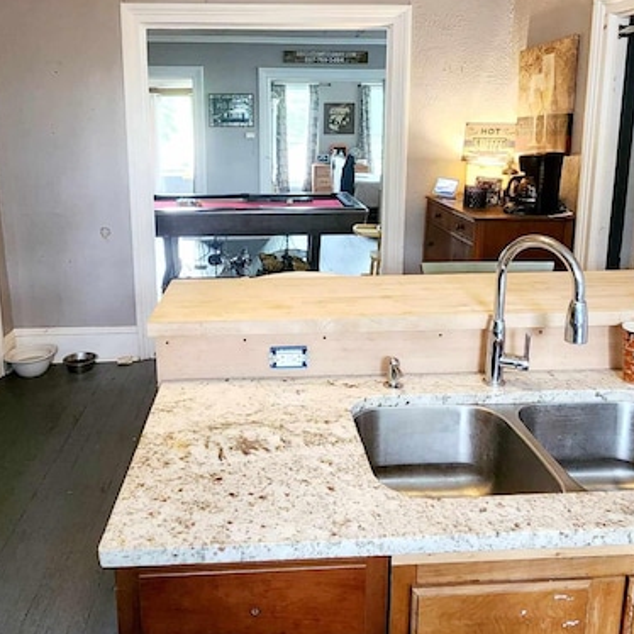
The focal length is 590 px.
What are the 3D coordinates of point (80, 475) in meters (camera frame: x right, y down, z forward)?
(-1.03, 0.67, 2.60)

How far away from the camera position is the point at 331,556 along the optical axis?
0.99 metres

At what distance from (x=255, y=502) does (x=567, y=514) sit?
52 centimetres

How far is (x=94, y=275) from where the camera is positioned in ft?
11.8

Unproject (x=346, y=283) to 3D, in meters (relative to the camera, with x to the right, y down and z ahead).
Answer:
(0.09, -0.11, 1.76)

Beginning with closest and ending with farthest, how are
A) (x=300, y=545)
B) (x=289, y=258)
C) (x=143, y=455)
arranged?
(x=300, y=545)
(x=143, y=455)
(x=289, y=258)

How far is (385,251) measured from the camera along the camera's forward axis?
3.77 meters

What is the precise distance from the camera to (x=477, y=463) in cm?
145

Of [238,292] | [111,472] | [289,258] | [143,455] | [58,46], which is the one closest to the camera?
[143,455]

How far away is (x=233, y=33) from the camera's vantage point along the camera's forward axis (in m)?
6.79

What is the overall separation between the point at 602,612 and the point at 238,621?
0.61 m

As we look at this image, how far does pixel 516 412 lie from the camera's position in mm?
1433

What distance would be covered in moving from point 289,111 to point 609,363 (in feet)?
22.7

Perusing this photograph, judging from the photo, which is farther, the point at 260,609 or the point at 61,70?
the point at 61,70

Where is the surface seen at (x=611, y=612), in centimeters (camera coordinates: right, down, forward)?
(49, 49, 109)

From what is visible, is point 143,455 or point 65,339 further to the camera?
point 65,339

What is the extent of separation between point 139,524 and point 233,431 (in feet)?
1.03

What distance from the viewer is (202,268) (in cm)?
605

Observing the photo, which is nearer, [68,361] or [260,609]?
[260,609]

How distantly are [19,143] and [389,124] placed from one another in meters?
2.24

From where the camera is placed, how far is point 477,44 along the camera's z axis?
341 cm

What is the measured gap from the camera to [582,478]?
1498mm

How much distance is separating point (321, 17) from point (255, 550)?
3139 mm
